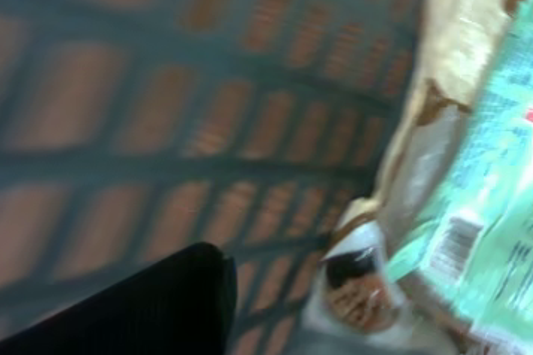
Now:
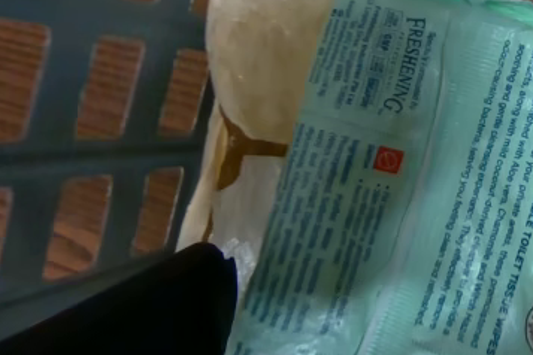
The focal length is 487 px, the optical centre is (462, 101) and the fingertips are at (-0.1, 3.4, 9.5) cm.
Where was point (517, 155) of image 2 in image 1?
out of view
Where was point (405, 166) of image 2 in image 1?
out of view
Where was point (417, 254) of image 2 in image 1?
out of view
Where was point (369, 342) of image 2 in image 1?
[509, 209]
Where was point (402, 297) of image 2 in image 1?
[529, 189]
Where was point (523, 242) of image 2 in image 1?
out of view
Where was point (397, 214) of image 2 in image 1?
[532, 144]
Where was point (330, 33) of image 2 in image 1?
[507, 45]
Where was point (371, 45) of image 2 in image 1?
[529, 54]
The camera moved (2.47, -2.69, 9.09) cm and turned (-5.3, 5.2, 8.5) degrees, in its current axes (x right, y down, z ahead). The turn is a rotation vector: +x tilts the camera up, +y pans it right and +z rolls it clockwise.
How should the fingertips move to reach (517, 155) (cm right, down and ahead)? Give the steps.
In image 1: out of view, so can't triangulate
Estimated depth: about 9.6 cm
Right of the camera = (x - centre x) * depth / focal length = (517 - 462) * 9.6 / 487 = 1.1 cm
Down from the camera = (y - centre y) * depth / focal length = (155 - 101) * 9.6 / 487 = 1.1 cm
Offset = (right, down, depth) - fingertips = (1.1, 1.1, 9.6) - (-0.1, 3.4, 9.5) = (1.2, -2.3, 0.1) cm
If I closed now, would that point be between the fingertips? no
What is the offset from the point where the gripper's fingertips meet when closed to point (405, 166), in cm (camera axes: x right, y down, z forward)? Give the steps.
In image 1: out of view, so can't triangulate
Estimated depth: about 9.8 cm
Right of the camera = (x - centre x) * depth / focal length = (405 - 462) * 9.8 / 487 = -1.1 cm
Down from the camera = (y - centre y) * depth / focal length = (166 - 101) * 9.8 / 487 = 1.3 cm
Offset = (right, down, depth) - fingertips = (-1.1, 1.3, 9.8) - (-0.1, 3.4, 9.5) = (-1.0, -2.1, 0.3) cm
If I closed now, would that point be between the fingertips? maybe
